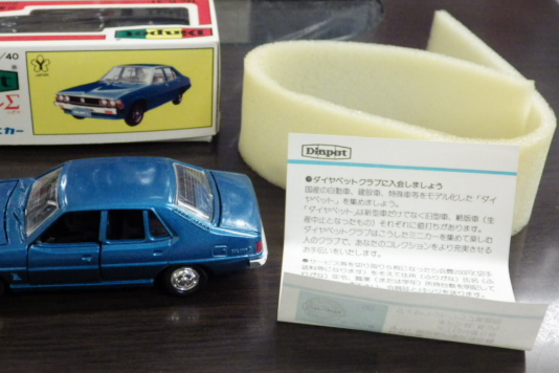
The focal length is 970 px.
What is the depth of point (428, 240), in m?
0.28
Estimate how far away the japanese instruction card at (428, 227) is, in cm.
30.4
